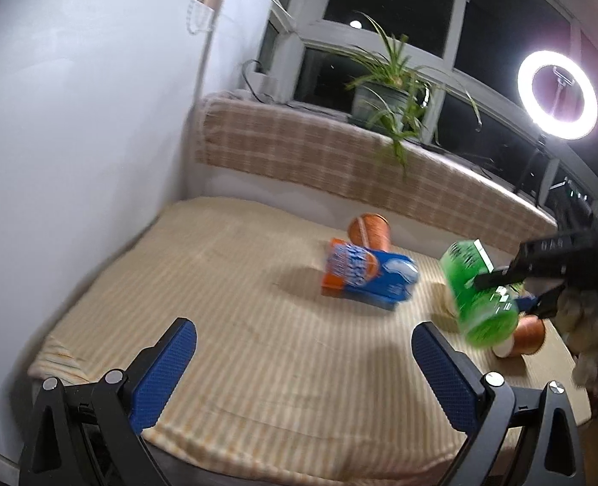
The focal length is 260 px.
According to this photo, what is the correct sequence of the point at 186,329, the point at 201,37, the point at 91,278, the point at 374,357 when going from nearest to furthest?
the point at 186,329 → the point at 374,357 → the point at 91,278 → the point at 201,37

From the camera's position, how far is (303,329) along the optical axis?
0.28 m

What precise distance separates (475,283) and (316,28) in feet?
3.96

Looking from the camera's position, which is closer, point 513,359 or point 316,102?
point 513,359

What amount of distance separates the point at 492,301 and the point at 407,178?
309 millimetres

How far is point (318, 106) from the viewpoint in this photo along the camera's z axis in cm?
113.0

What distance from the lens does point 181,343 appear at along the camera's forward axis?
0.09 meters

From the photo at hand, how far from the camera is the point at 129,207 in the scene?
35.6 centimetres

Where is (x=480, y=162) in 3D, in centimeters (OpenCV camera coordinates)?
(96.6, -43.6, 110.7)

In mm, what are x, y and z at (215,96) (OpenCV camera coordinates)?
(-174, -305, 462)

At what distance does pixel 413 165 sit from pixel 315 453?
18.54 inches

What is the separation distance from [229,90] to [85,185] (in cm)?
44.2

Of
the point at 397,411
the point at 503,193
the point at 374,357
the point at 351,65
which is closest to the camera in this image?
the point at 397,411

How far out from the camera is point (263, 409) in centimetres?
18.6

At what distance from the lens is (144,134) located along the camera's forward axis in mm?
335

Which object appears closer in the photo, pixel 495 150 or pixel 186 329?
pixel 186 329

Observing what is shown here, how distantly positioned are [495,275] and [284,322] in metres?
0.24

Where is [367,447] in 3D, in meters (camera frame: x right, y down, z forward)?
(0.059, 0.174, 0.168)

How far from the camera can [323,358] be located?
249 mm

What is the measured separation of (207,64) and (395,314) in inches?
21.76

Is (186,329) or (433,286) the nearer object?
(186,329)

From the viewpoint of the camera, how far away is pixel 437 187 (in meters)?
0.46

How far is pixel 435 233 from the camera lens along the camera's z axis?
0.51 meters
